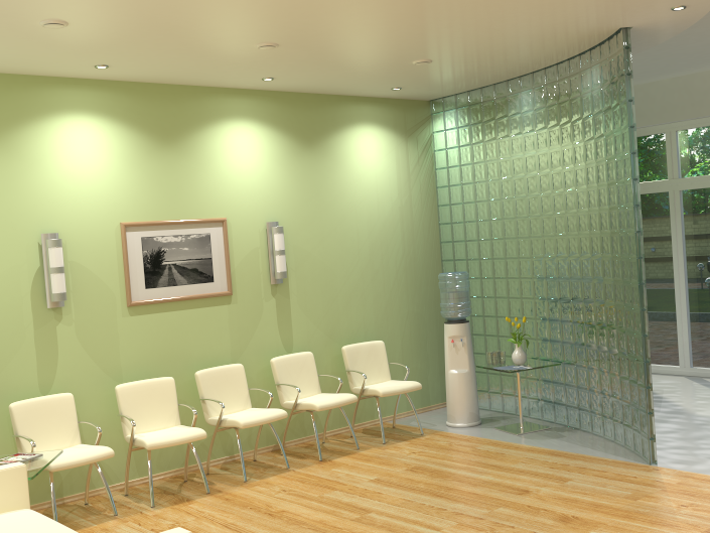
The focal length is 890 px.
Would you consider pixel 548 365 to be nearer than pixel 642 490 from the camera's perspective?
No

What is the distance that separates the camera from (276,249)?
8.28 meters

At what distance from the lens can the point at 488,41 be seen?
6.88 meters

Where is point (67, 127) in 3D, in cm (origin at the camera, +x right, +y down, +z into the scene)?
(-228, -110, 722)

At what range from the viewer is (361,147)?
910 cm

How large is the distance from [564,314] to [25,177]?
4768 millimetres

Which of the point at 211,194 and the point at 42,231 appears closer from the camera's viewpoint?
the point at 42,231

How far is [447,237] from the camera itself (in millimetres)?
9661

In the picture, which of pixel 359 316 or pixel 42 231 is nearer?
pixel 42 231

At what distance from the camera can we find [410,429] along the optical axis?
345 inches

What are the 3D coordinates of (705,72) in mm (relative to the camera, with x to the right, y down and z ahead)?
(3932, -2182, 9850)

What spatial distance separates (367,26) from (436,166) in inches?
145

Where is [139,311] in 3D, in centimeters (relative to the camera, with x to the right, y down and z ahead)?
(-180, 38, 756)

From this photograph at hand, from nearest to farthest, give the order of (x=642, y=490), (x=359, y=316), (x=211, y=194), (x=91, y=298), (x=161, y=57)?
(x=642, y=490)
(x=161, y=57)
(x=91, y=298)
(x=211, y=194)
(x=359, y=316)

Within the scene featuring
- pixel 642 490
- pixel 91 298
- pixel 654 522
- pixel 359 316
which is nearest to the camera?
pixel 654 522

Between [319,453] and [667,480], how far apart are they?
294 cm

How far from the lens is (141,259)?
7.58 metres

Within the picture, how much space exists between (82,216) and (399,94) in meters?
3.51

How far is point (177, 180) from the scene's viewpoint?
7.81 meters

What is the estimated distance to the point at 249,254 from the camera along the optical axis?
8240 millimetres

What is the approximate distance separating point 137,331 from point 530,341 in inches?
147

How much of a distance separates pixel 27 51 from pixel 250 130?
240cm

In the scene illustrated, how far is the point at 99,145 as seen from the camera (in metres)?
7.38
